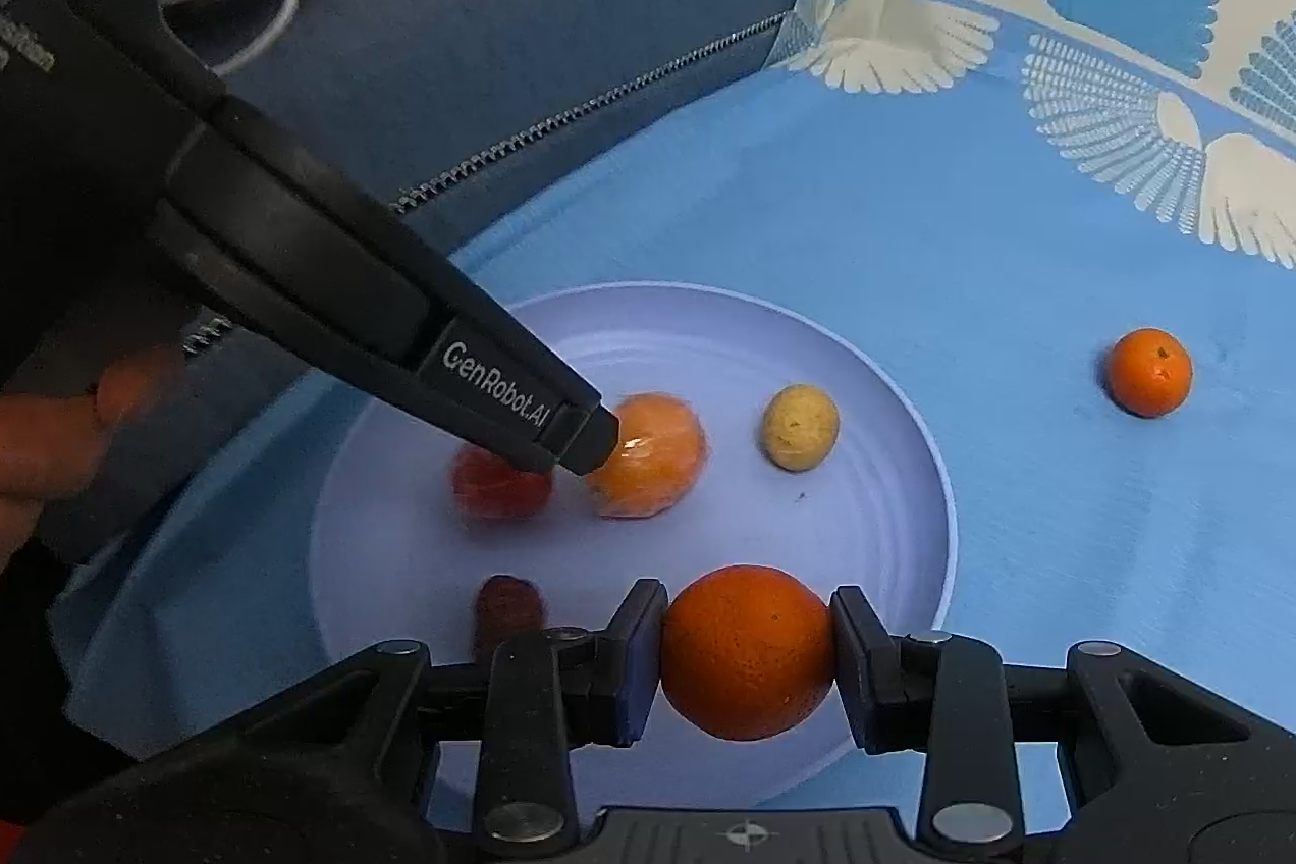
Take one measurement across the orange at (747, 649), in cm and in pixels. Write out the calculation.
True size ≈ 3.1 cm
Opposite edges: (747, 565), (747, 740)
Size in the image = 740 − 565 = 175 px
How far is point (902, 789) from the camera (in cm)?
19.5
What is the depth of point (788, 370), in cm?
28.4
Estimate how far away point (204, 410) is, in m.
0.236
